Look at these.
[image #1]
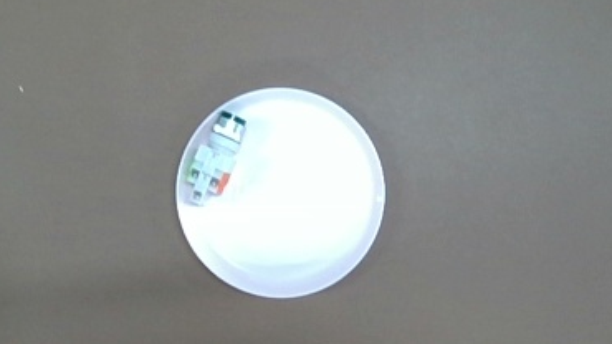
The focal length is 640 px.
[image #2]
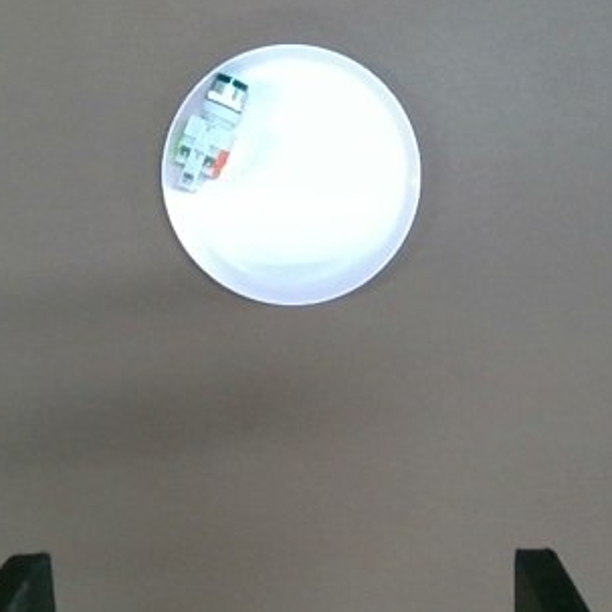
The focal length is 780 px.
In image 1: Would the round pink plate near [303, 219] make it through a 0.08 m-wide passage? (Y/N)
N

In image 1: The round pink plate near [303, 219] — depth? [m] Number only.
0.585

